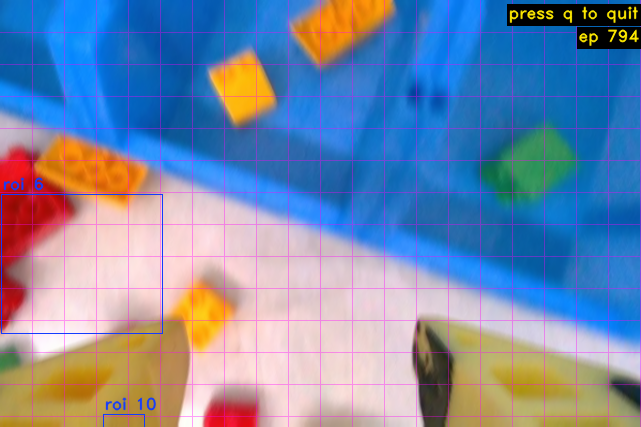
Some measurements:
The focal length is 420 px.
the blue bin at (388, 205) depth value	19.1 cm.
